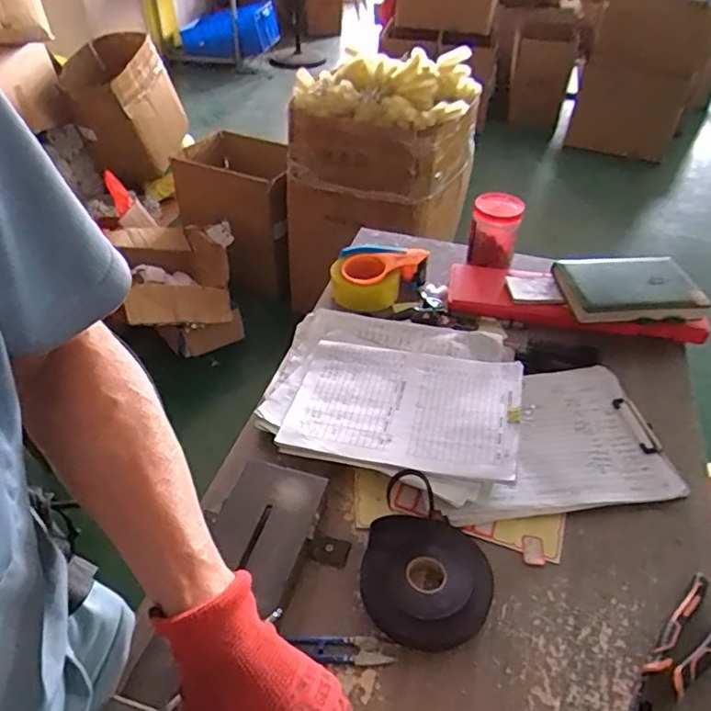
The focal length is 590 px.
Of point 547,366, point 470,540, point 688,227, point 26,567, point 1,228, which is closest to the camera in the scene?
point 1,228

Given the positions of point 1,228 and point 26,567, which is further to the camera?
point 26,567

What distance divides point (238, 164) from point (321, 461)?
5.768 feet

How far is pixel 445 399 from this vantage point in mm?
805

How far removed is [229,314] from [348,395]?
110.7 cm

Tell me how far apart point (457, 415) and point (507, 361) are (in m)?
0.127

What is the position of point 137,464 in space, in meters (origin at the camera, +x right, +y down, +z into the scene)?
(-0.127, 0.064, 0.348)

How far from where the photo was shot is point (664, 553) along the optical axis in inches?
26.03

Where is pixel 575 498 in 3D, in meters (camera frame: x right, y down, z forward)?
(0.262, 0.170, 0.707)

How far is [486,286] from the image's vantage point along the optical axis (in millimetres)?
1020

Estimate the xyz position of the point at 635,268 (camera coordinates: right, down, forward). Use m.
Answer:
(0.451, -0.140, 0.959)

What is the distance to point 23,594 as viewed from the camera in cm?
30.4

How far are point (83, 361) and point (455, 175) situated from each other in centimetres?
168.1

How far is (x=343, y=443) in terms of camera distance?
2.466 feet

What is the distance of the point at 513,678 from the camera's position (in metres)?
0.570

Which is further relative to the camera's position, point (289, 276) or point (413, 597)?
point (289, 276)

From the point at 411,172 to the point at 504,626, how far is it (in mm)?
1411

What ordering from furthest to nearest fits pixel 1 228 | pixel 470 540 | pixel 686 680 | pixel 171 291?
pixel 171 291
pixel 470 540
pixel 686 680
pixel 1 228

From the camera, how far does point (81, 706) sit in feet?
1.483

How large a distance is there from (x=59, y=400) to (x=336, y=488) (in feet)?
1.388

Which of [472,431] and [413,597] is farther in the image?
[472,431]

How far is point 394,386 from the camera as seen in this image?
2.714 ft

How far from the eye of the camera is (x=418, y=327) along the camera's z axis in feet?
3.049
